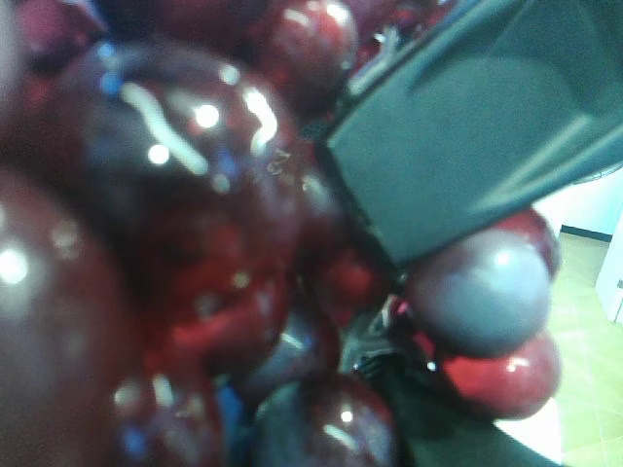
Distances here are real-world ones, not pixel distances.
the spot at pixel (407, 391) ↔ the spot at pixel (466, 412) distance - 1.0 centimeters
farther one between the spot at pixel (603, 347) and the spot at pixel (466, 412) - the spot at pixel (603, 347)
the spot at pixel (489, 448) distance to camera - 6.5 centimeters
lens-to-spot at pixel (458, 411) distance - 7.6 centimeters
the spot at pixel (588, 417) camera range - 153.7 centimeters
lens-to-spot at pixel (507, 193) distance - 7.6 centimeters
